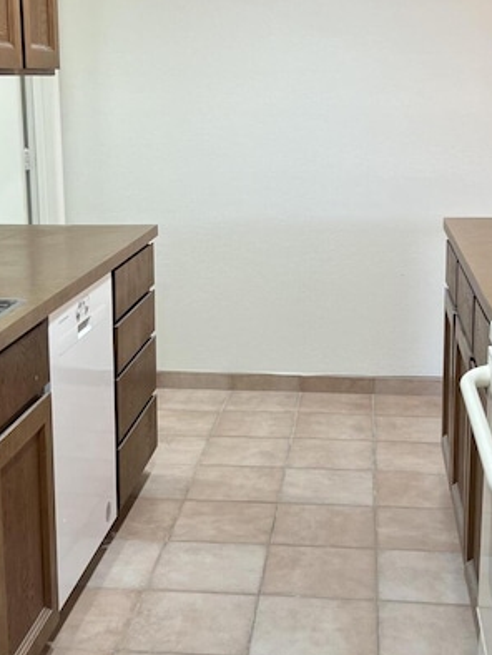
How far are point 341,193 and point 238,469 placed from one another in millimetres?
1382

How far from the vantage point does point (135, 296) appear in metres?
3.30

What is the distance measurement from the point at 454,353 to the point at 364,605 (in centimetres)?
85

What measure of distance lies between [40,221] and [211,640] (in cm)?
248

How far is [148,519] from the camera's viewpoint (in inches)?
135

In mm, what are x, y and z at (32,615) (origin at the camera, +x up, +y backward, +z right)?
(-668, -2410, -496)

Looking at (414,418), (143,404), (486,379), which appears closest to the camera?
(486,379)

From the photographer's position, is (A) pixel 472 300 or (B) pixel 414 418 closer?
(A) pixel 472 300

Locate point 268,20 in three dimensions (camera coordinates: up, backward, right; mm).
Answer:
(1318, -4405, 96)

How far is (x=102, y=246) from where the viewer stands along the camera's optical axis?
3.16 m

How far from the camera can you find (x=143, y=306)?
3.42 m

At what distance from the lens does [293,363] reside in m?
4.77

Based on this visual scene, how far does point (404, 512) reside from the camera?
11.4 ft

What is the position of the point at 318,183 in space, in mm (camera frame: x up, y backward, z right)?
(634, -4541, 317)

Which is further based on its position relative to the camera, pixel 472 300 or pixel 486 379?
pixel 472 300

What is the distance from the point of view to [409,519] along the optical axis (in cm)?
343

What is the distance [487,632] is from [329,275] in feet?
8.87

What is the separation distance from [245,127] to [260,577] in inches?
86.1

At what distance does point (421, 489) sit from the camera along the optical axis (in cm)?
367

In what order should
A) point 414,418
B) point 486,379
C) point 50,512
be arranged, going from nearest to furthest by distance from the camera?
point 486,379 < point 50,512 < point 414,418

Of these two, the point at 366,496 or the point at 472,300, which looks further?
the point at 366,496

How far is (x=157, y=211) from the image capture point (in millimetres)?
4654

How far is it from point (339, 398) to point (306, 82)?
4.63ft
